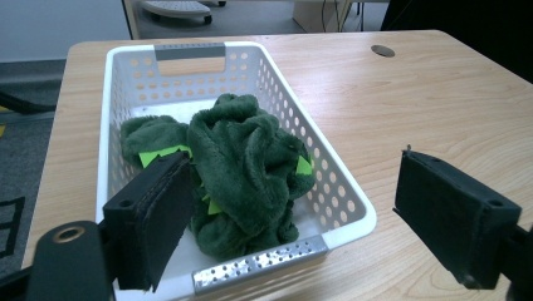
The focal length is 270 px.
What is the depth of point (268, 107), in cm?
32.9
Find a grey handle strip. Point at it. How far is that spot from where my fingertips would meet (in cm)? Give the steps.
Where the fingertips would meet: pixel (289, 168), depth ≈ 11.4 cm
Grey handle strip: pixel (179, 52), depth ≈ 30.7 cm
Forward = object depth - fingertip depth = 30.7 - 11.4 = 19.3 cm
Right of the fingertips ≈ -10.9 cm
Down from the fingertips ≈ -11.9 cm
Distance = sqrt(forward^2 + right^2 + down^2) = sqrt(19.3^2 + (-10.9)^2 + (-11.9)^2) = 25.2 cm
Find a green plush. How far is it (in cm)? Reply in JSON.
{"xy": [247, 153], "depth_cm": 18.1}
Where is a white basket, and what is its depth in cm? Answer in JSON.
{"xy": [333, 211], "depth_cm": 22.8}
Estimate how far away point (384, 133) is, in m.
0.367
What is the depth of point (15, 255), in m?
0.737
